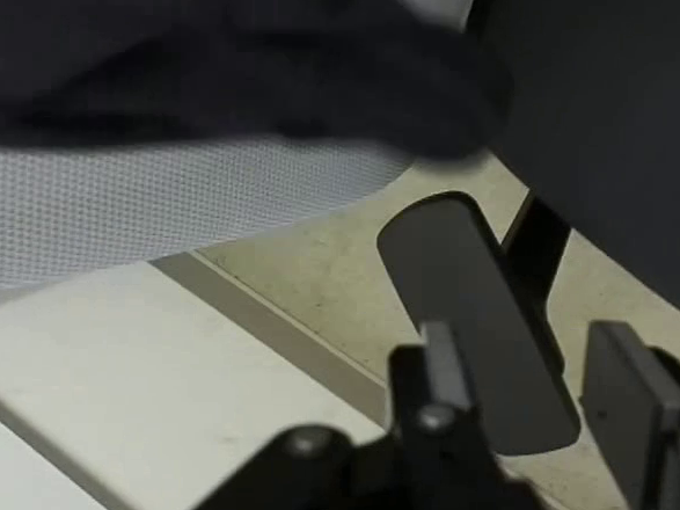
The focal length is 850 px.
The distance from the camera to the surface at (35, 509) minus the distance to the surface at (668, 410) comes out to 4ft.
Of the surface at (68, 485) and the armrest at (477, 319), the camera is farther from the surface at (68, 485).
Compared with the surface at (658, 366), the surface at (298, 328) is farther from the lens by 5ft.
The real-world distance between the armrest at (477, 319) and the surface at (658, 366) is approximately 2ft.
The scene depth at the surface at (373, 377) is 5ft.
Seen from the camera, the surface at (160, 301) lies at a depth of 5ft.
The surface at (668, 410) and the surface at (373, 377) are 5ft apart.
